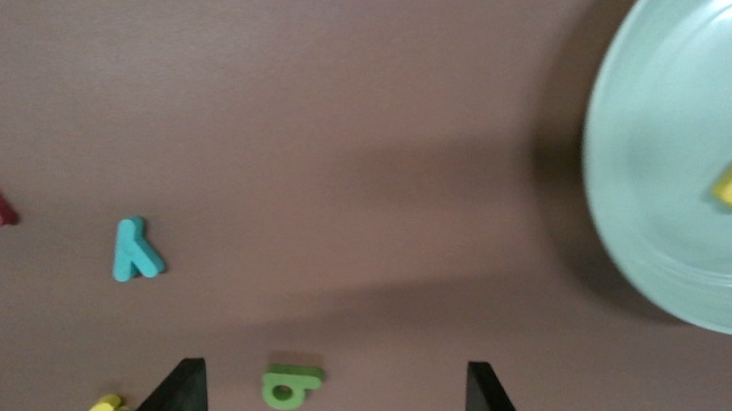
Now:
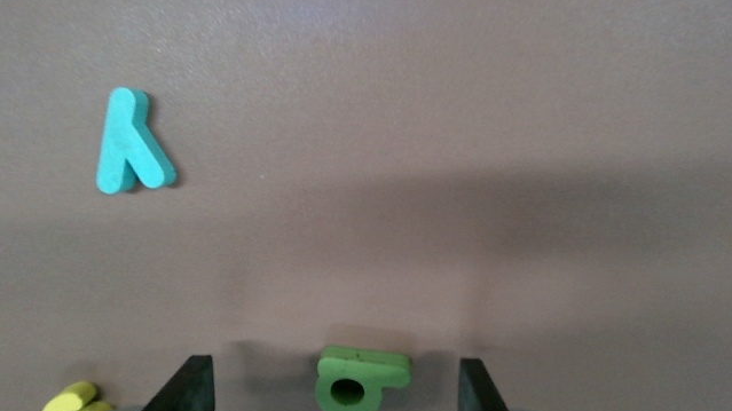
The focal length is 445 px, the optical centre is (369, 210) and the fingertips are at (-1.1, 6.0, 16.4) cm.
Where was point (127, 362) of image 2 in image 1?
[140, 381]
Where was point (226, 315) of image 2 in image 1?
[205, 348]
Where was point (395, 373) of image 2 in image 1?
[312, 380]
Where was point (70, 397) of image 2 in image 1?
[104, 405]
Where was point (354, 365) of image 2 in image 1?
[285, 376]
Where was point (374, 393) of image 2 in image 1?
[299, 392]
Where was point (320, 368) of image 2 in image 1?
[264, 379]
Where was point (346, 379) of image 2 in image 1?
[281, 385]
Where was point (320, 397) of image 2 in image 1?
[266, 397]
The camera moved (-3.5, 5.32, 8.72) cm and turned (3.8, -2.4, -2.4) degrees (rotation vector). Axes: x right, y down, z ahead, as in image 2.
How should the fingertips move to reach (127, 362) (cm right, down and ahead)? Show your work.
Match in image 1: (140, 381)
Lens distortion: small
Without the rotation = (140, 381) rotated by (-3.8, 2.4, 2.4) degrees = (150, 402)
Disparity in y = 402 − 362 = 40 px
Pixels from centre = 402 − 210 = 192 px
Depth = (focal length × move down − pixels from centre × move ahead) ÷ disparity = (445 × 5.32 − 192 × 8.72) ÷ 40 = (2367.4 − 1674.24) ÷ 40 = 693.16 ÷ 40 = 17.3 cm
Right of the camera = (x − centre x) × depth ÷ focal length = (127 − 369) × 17.3 ÷ 445 = -9.4 cm
Down from the camera = (y − centre y) × depth ÷ focal length = (362 − 210) × 17.3 ÷ 445 = 5.9 cm
Offset = (right, down, depth) − fingertips = (-9.4, 5.9, 17.3) − (-1.1, 6.0, 16.4) = (-8.3, -0.1, 0.9) cm
Between the fingers? no
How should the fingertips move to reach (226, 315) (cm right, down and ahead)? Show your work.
Match in image 1: (205, 348)
Lens distortion: small
Without the rotation = (205, 348) rotated by (-3.8, 2.4, 2.4) degrees = (216, 372)
Disparity in y = 372 − 315 = 57 px
Pixels from centre = 372 − 210 = 162 px
Depth = (focal length × move down − pixels from centre × move ahead) ÷ disparity = (445 × 5.32 − 162 × 8.72) ÷ 57 = (2367.4 − 1412.64) ÷ 57 = 954.76 ÷ 57 = 16.8 cm
Right of the camera = (x − centre x) × depth ÷ focal length = (226 − 369) × 16.8 ÷ 445 = -5.4 cm
Down from the camera = (y − centre y) × depth ÷ focal length = (315 − 210) × 16.8 ÷ 445 = 4.0 cm
Offset = (right, down, depth) − fingertips = (-5.4, 4.0, 16.8) − (-1.1, 6.0, 16.4) = (-4.3, -2.0, 0.4) cm
Between the fingers? no
